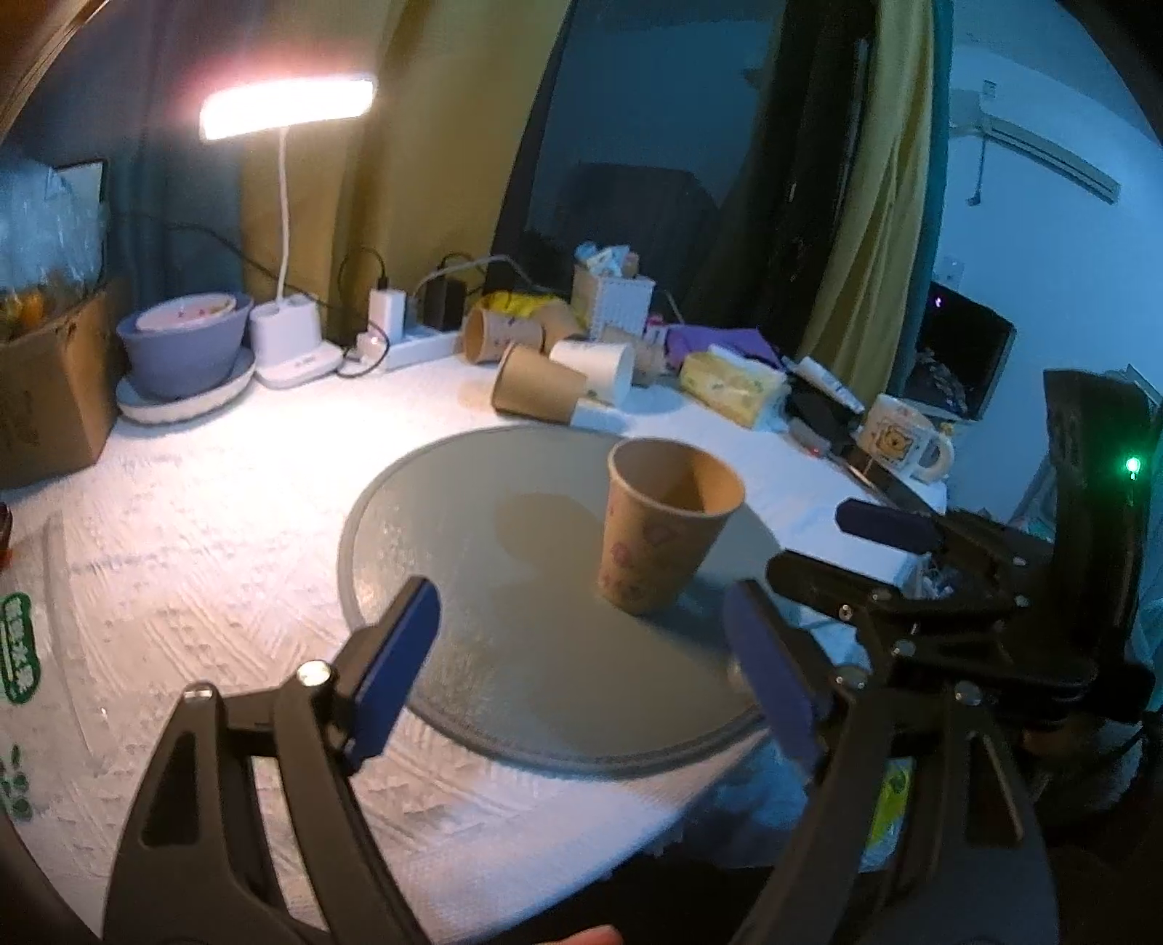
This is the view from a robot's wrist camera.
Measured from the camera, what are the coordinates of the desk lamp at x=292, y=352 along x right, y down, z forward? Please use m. (-0.324, -0.132, 0.415)
